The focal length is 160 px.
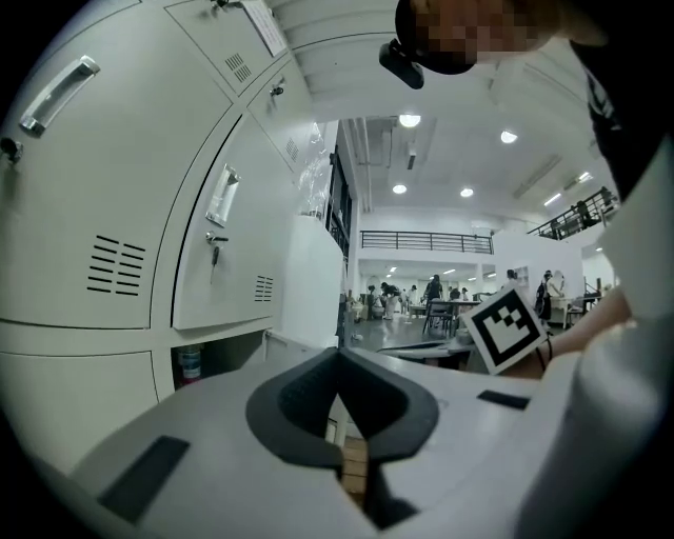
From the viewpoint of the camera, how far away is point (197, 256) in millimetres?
191

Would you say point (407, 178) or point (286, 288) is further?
point (407, 178)

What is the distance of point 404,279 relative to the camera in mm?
5663

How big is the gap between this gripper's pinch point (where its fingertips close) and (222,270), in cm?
24.7

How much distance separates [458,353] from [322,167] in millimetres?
1053

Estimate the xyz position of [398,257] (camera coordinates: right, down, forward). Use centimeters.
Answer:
(243.3, -48.1, 583.4)

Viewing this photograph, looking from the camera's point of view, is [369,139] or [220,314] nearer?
[220,314]

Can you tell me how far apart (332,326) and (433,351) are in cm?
71.7

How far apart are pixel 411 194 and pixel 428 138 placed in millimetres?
2393

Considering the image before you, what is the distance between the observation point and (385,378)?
0.067 metres

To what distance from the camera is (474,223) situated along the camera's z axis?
5167mm

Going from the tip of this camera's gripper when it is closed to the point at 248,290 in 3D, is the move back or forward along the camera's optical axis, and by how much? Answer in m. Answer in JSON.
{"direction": "forward", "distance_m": 0.199}

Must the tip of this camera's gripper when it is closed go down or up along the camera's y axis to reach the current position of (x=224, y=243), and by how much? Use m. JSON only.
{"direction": "up", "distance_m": 0.099}

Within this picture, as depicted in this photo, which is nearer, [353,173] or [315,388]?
[315,388]

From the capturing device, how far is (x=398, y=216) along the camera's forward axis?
6090mm

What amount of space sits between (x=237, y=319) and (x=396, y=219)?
6.763 metres

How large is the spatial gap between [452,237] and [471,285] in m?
2.009

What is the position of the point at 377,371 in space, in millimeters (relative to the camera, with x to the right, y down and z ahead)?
(22, 53, 74)

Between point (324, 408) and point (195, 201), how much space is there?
0.999ft

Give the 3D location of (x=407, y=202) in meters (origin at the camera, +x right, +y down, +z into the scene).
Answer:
(2.960, -2.769, 5.936)

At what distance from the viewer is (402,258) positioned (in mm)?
5792

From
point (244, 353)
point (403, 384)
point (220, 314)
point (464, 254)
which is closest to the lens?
point (403, 384)

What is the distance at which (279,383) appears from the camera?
0.061m

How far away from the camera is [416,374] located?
0.221 feet

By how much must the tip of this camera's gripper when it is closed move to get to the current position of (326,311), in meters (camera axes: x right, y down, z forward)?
(-0.044, 0.135, 0.603)

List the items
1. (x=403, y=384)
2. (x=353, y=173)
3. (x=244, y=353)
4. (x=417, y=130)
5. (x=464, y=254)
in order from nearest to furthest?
1. (x=403, y=384)
2. (x=244, y=353)
3. (x=417, y=130)
4. (x=353, y=173)
5. (x=464, y=254)

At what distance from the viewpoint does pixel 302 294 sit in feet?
1.557
